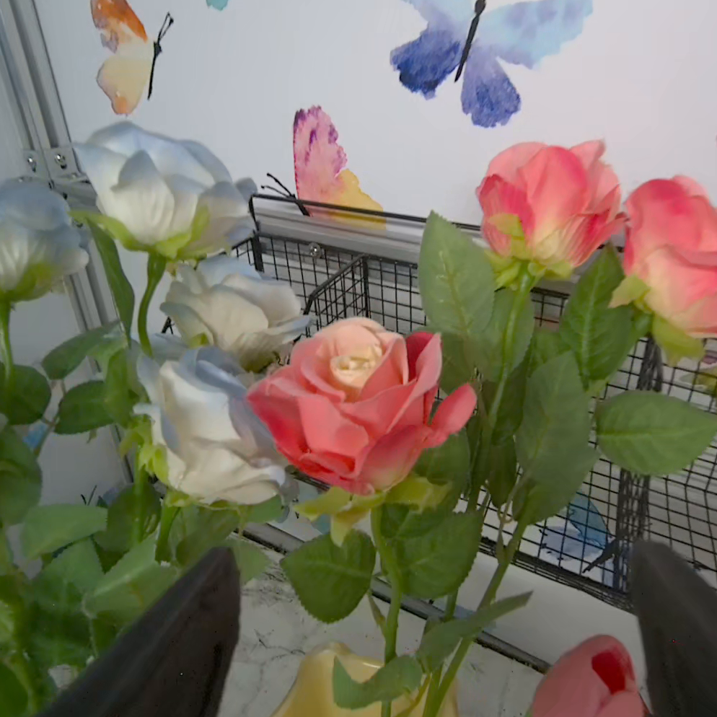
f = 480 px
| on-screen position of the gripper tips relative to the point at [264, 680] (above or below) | above |
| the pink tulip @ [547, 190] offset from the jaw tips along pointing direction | 16.2 cm |
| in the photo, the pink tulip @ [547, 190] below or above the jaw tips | above |
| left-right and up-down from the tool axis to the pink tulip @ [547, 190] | 5.6 cm to the right, 2.9 cm up |
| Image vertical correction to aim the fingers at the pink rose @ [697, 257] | up |
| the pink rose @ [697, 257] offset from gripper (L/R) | 11.0 cm to the right |
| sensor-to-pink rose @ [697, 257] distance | 19.8 cm |
